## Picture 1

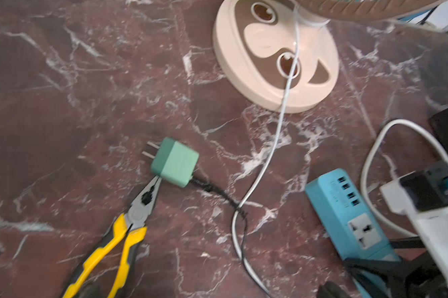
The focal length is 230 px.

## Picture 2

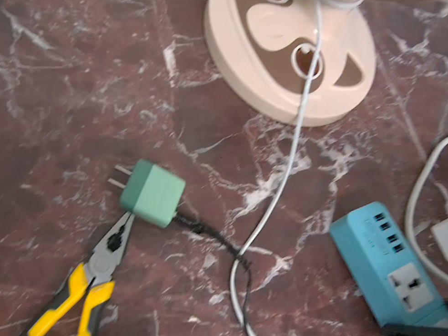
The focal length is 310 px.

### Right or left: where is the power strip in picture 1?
right

